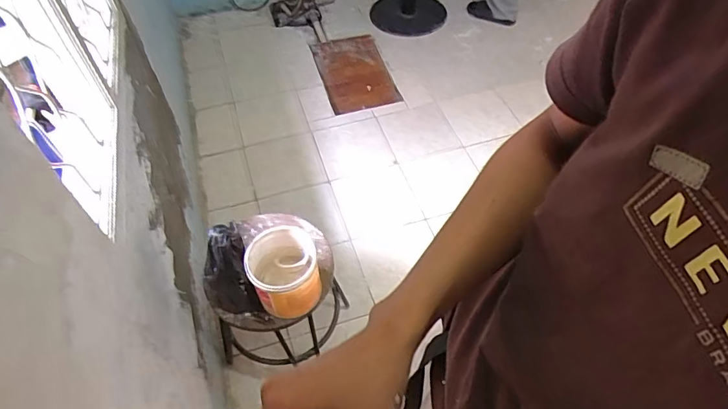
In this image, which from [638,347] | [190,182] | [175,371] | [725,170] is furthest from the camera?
[190,182]

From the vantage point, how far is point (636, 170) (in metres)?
0.23

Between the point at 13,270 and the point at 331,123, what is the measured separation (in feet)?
5.47

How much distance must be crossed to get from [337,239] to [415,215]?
0.32 meters

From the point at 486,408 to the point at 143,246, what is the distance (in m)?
0.93

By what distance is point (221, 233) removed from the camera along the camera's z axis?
1007mm

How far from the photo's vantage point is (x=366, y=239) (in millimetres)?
1814

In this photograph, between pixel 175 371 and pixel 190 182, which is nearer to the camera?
pixel 175 371

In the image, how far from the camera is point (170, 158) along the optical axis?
5.334 feet

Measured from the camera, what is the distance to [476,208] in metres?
0.39

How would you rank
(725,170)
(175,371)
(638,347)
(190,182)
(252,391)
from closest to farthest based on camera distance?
(725,170) < (638,347) < (175,371) < (252,391) < (190,182)

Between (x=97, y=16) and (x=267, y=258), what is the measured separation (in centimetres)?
84.5

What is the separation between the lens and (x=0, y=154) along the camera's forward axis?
1.991 feet

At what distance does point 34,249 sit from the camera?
0.61 metres

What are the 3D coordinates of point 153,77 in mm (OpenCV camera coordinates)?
(-741, -448, 1681)

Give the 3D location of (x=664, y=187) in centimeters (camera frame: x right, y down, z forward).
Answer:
(13.7, -0.8, 21.8)

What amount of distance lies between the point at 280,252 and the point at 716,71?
1024 millimetres

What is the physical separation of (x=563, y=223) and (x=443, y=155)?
177.2 cm

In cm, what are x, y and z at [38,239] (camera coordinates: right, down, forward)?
(-43.2, 4.6, 63.3)

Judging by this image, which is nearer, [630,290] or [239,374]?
[630,290]

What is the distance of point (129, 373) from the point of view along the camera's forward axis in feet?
2.68

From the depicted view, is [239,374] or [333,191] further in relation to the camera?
[333,191]

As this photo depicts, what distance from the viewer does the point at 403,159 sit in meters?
2.02
